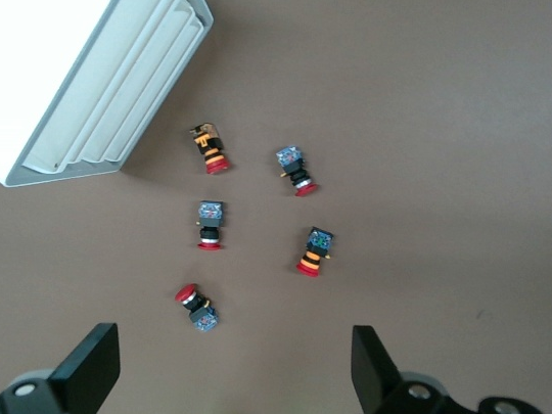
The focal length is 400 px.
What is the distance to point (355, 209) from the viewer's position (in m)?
0.653

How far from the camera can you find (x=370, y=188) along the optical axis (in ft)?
2.128

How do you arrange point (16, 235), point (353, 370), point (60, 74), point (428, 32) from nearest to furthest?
point (353, 370)
point (60, 74)
point (428, 32)
point (16, 235)

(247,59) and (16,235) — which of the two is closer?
(247,59)

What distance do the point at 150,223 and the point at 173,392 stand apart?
0.306 m

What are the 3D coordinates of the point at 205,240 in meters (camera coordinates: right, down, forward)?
(-0.113, 0.054, 0.634)

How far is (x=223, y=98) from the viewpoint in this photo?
24.65 inches

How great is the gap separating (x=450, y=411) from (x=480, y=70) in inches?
25.34

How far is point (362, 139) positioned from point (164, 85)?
322 mm

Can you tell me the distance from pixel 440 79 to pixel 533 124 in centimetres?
16.5

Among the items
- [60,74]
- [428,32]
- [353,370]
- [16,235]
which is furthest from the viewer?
[16,235]

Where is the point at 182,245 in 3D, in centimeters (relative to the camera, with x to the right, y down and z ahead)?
(-15.8, 6.5, 66.1)

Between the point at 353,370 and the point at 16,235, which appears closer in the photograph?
the point at 353,370

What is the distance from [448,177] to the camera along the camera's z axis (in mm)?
647

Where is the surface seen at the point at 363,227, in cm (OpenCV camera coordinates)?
(14.3, 3.3, 65.8)

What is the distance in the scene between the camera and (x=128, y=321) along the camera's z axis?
2.233 feet

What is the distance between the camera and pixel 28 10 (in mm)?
336

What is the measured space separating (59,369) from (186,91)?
0.565 m

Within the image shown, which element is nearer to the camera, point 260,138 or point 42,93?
point 42,93

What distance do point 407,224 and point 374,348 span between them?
557 millimetres

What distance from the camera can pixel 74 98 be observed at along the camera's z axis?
0.377 m

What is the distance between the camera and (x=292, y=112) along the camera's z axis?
63.0 centimetres

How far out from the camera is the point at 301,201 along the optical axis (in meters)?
0.651
